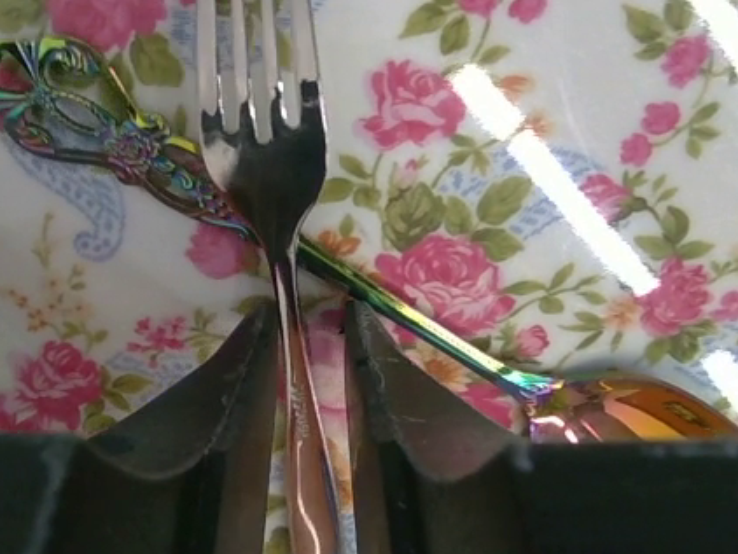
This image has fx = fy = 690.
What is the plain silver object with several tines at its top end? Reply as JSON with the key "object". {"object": "fork"}
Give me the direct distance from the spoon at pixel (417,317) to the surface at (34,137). 9.0 cm
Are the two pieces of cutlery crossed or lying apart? Crossed
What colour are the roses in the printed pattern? Pink
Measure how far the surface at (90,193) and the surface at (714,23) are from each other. 12.8 cm
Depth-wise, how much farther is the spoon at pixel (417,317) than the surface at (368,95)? 2.2 cm
